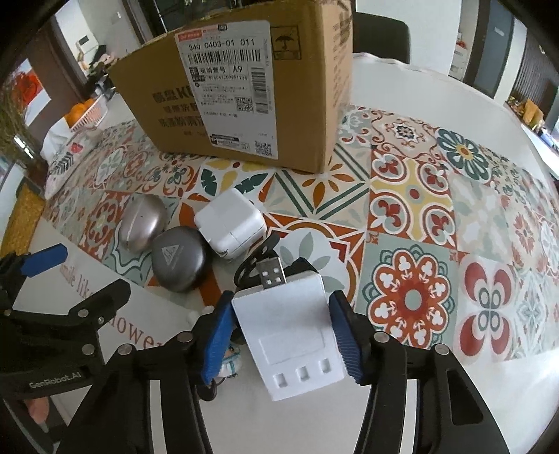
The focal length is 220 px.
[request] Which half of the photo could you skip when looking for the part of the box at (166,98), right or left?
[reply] right
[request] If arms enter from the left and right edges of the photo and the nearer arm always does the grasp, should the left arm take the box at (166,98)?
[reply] yes
